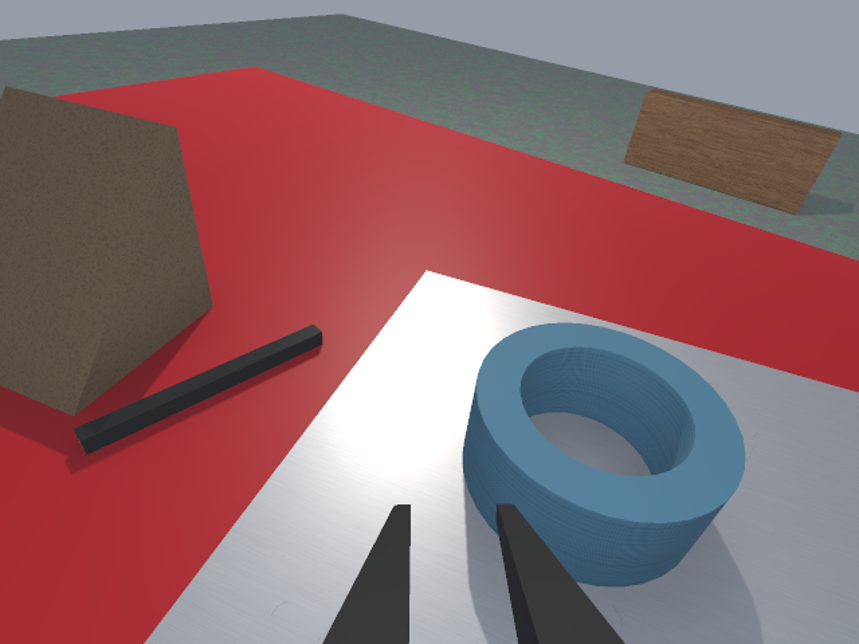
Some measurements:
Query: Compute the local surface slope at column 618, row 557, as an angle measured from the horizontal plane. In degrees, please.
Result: About 90 deg.
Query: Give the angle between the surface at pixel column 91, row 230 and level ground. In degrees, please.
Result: About 48 deg.
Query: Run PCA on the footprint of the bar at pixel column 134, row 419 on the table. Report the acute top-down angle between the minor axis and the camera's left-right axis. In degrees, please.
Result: About 42 deg.
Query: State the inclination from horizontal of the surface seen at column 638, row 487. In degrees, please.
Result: About 0 deg.
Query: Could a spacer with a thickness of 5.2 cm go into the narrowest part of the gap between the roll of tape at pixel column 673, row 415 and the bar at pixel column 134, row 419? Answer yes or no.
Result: Yes.
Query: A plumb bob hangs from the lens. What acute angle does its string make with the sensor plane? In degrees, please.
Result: About 38 deg.
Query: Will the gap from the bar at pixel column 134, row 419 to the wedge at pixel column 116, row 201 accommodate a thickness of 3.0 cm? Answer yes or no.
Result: No.
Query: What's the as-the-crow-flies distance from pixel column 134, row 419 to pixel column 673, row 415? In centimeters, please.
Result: About 25.5 cm.
